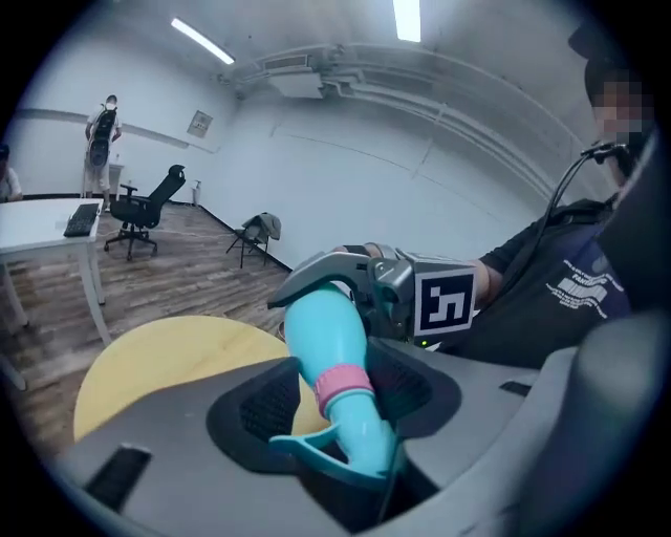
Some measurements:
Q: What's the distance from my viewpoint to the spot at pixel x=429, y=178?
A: approx. 2002 mm
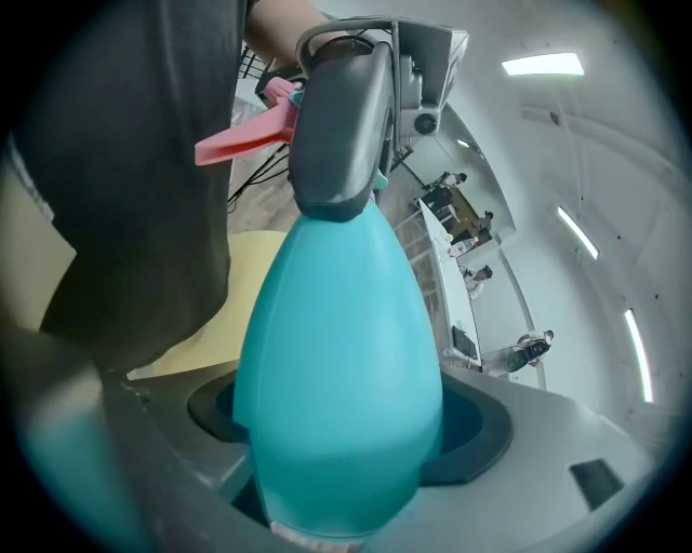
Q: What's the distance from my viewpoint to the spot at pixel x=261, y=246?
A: approx. 449 mm
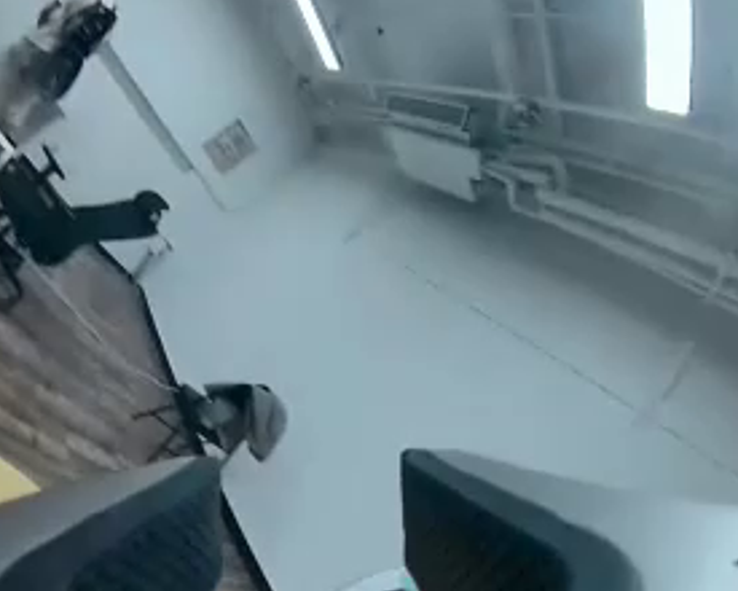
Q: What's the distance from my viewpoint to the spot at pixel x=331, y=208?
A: approx. 4600 mm
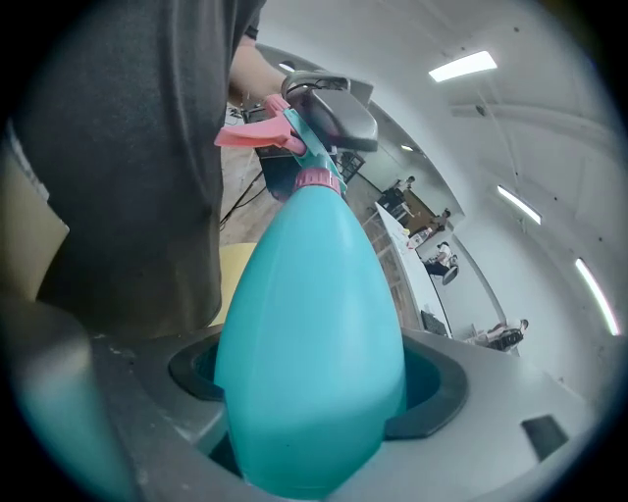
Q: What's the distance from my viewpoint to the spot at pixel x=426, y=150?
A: approx. 2959 mm
